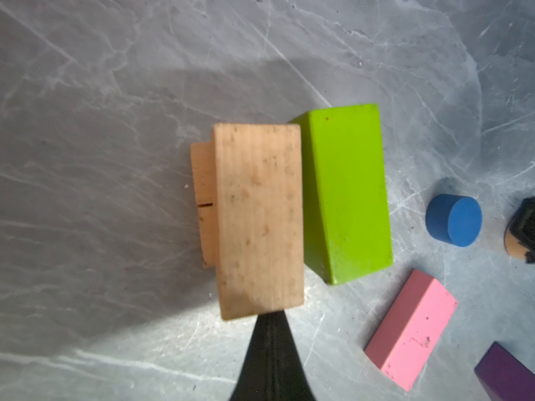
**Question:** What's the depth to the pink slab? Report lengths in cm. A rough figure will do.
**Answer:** 14cm, roughly.

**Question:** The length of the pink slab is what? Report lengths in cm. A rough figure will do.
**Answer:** I'd put the pink slab at 6cm.

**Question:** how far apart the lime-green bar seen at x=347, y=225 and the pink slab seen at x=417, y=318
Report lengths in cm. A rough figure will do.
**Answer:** Close to 10cm.

